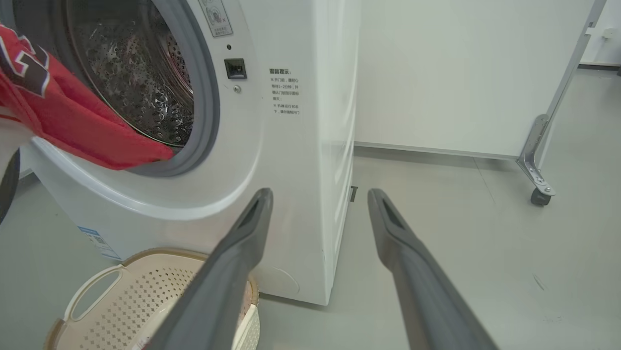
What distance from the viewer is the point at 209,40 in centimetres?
26.2

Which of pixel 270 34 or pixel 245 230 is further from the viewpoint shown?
pixel 270 34

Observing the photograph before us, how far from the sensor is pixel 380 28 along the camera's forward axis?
738mm

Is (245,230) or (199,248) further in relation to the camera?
(199,248)

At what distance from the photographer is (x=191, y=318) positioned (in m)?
0.056

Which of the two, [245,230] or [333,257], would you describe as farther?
[333,257]

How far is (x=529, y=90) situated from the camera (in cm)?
70.9

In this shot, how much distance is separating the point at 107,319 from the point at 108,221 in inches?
7.29

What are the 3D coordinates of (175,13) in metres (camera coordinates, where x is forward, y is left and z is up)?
(0.254, 0.138, 0.164)

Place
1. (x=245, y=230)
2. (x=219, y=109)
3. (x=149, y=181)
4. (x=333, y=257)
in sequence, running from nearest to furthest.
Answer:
(x=245, y=230), (x=219, y=109), (x=149, y=181), (x=333, y=257)

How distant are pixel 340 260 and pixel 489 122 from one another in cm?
65.9

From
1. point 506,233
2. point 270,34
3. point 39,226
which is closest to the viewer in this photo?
point 270,34

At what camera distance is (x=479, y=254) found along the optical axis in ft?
1.942

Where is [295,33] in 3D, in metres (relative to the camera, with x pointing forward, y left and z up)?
(0.223, 0.014, 0.125)

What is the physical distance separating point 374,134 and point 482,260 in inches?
20.99

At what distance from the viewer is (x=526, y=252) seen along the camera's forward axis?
585 mm

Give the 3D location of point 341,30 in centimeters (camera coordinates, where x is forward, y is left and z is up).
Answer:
(32.8, -4.0, 18.8)

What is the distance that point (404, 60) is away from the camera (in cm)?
76.4

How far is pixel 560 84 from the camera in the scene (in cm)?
67.7

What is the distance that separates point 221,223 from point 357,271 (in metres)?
0.354

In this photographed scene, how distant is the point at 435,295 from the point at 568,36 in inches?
37.07

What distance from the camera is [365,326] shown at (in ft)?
1.528

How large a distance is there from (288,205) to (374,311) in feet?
1.084
